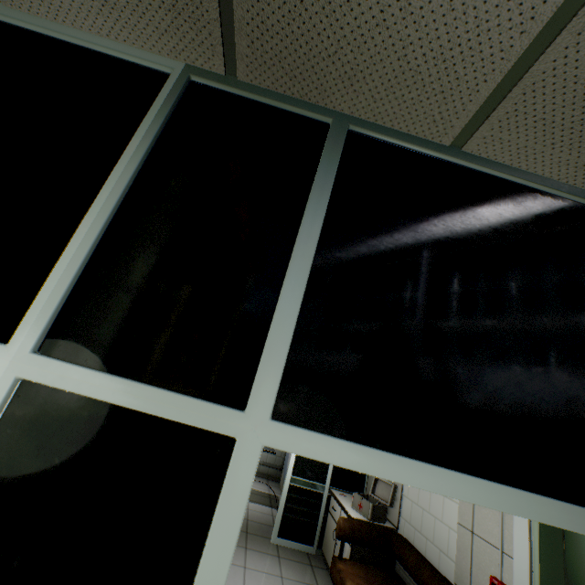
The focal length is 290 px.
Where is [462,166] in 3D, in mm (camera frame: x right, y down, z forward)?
(739, -548, 1275)

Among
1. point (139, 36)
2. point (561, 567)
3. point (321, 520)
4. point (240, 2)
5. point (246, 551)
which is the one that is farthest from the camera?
point (321, 520)

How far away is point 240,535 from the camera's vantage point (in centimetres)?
461

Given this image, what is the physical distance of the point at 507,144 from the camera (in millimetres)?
1190

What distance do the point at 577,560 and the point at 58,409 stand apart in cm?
733

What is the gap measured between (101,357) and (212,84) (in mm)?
1149

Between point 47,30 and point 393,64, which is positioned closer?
point 393,64

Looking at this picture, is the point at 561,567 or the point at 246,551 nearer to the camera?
the point at 561,567

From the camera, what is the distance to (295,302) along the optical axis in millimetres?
958

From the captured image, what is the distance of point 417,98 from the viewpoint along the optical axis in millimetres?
1117

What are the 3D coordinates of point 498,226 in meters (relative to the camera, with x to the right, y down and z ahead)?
(0.84, -0.27, 1.20)

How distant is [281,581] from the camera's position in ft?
12.2

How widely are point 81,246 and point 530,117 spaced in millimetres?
1630

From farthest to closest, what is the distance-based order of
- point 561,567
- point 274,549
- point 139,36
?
point 274,549 → point 561,567 → point 139,36

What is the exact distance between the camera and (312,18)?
97 cm

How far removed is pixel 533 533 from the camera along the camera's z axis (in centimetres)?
222

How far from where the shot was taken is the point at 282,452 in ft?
27.3

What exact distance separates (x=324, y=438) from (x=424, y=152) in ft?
3.95

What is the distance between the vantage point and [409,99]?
1127mm

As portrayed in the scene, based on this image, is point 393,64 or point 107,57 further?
point 107,57

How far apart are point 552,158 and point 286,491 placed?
18.0 feet

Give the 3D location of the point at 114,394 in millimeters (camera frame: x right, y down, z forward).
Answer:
(-491, 282, 809)

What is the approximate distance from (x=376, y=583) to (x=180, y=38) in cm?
484
